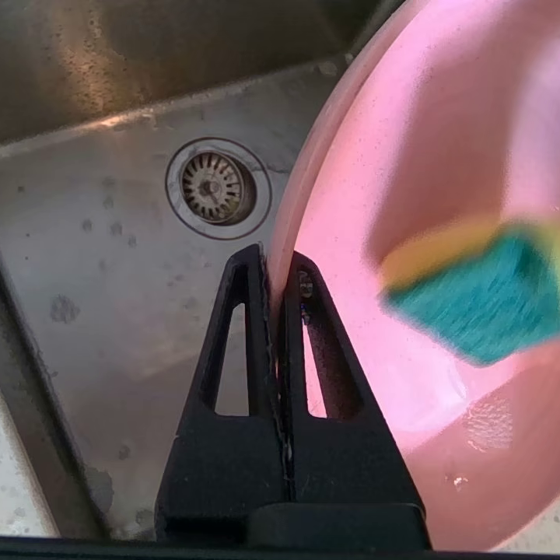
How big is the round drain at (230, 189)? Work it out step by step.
Real size ≈ 11.4 cm
Endpoints: (166, 189), (269, 189)
Size in the image = 269 − 166 = 103 px
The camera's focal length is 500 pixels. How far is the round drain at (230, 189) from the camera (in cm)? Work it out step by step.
Distance = focal length × real size / size in the image = 500 × 11.4 / 103 = 55.3 cm
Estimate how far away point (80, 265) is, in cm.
47.7
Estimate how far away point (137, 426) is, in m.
0.468
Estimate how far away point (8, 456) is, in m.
0.246
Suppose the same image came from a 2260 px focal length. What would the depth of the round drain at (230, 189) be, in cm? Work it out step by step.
Distance = focal length × real size / size in the image = 2260 × 11.4 / 103 = 250.1 cm
